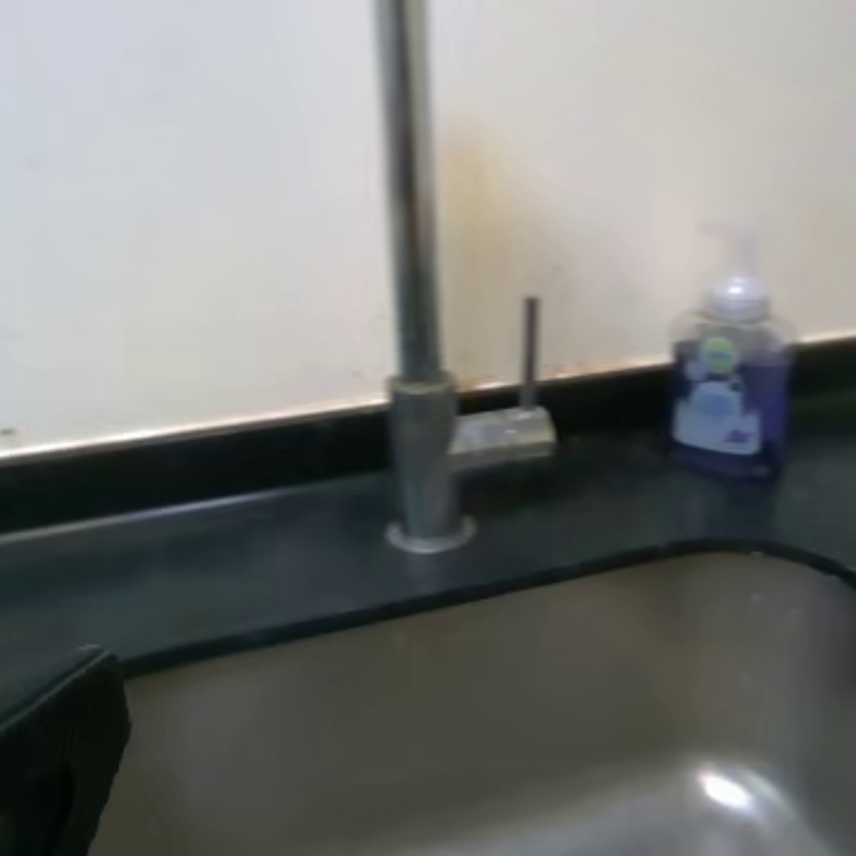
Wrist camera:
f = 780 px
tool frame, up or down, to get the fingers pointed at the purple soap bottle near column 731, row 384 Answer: Down
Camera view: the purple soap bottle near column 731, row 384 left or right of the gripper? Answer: Right
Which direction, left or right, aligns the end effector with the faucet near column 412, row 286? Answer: Left
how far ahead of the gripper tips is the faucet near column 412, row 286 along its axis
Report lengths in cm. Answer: About 31.0 cm
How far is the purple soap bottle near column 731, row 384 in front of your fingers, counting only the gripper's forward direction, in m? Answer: About 0.391 m
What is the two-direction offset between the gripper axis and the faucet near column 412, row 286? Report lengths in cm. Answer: Left: 5.0 cm, down: 4.3 cm
